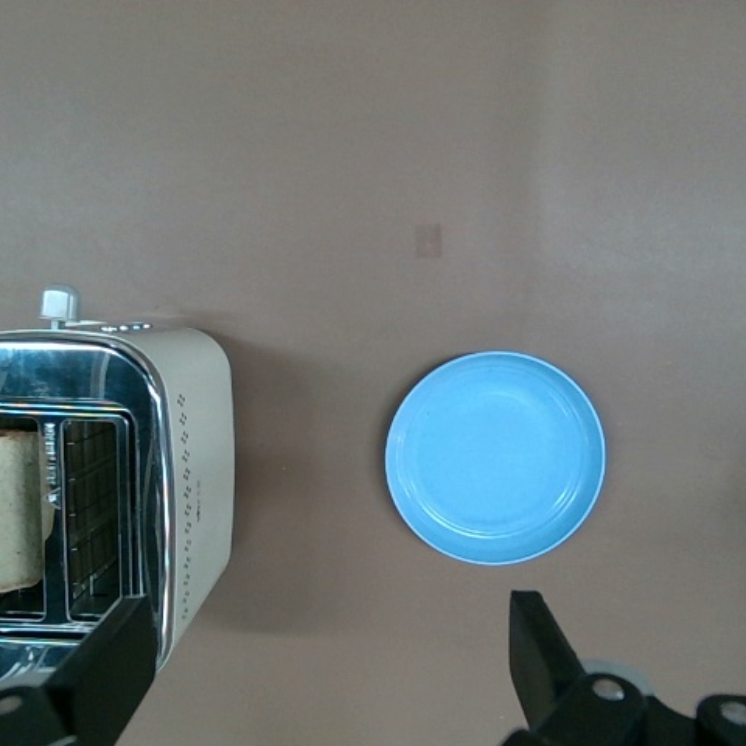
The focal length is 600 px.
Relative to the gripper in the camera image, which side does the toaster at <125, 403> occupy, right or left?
left
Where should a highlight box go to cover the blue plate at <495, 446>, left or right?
right
